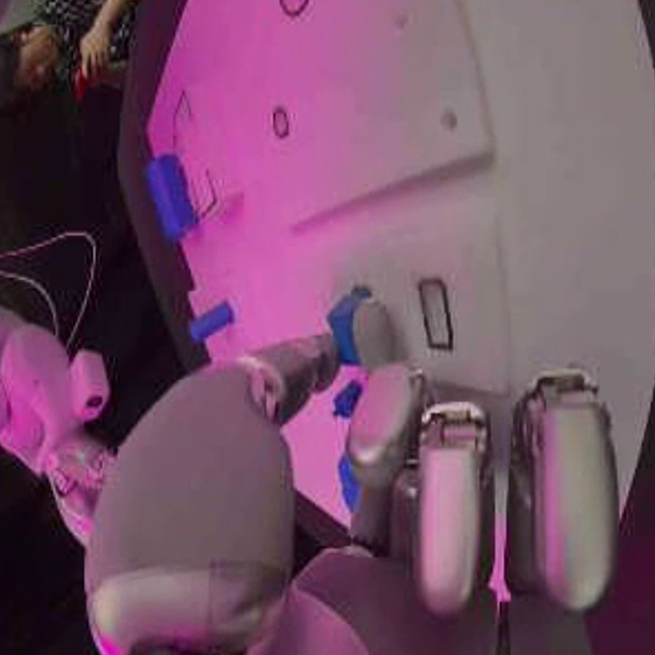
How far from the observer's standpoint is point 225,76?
153 mm

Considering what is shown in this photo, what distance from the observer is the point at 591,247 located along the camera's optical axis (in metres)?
0.07

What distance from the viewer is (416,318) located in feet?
0.39

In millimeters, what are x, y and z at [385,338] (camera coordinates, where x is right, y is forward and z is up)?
(24, 125, -3)

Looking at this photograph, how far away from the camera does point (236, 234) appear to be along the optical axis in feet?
0.70

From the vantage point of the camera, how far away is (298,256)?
0.543ft

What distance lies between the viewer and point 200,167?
19.0 cm

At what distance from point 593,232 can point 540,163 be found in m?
0.02

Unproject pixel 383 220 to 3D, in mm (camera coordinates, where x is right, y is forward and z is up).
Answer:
(22, 118, 35)

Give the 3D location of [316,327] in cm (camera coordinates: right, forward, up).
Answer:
(-0.6, 17.4, 0.0)

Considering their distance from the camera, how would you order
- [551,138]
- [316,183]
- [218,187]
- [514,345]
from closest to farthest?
[551,138] < [514,345] < [316,183] < [218,187]

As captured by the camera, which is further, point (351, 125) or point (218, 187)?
point (218, 187)

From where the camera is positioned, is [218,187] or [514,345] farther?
[218,187]

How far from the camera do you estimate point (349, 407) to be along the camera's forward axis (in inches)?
6.47

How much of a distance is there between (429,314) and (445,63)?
0.07 m

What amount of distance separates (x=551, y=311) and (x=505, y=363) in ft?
0.07

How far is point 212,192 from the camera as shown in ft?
0.60

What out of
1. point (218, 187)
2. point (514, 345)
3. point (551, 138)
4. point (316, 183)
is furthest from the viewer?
point (218, 187)

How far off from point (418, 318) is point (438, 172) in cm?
4.6

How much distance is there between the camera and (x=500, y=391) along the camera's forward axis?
0.322ft

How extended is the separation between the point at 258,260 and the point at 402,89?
0.437 ft

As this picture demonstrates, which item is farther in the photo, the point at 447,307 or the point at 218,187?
the point at 218,187

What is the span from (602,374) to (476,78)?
0.08 metres
